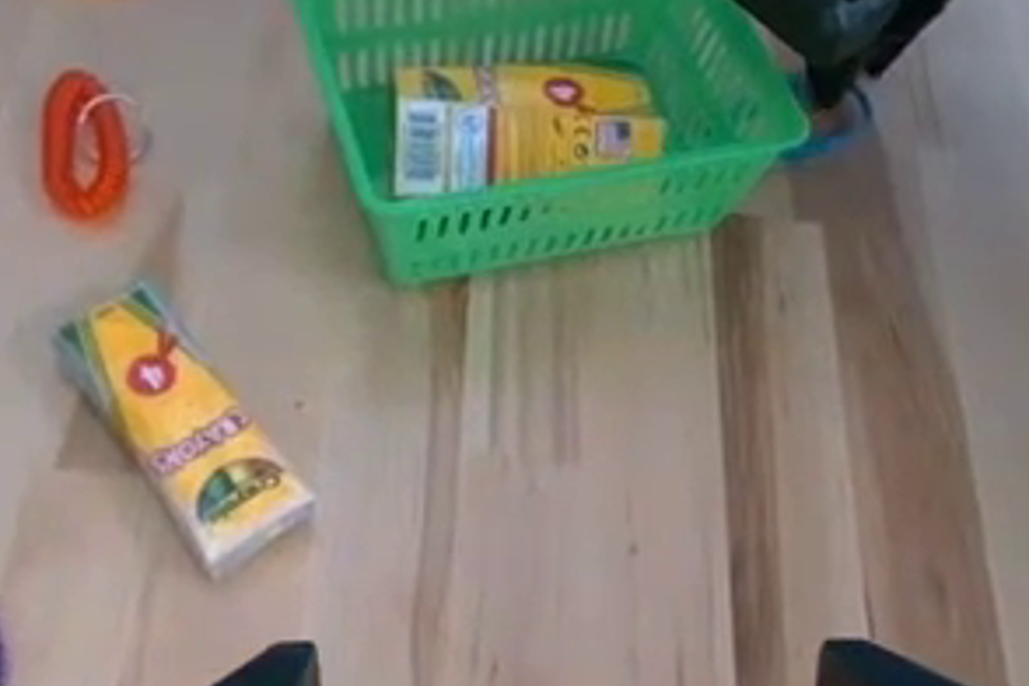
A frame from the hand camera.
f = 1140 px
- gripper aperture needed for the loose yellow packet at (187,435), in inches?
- About 1.5 in.
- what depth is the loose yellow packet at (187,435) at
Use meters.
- I'd estimate 0.341 m.
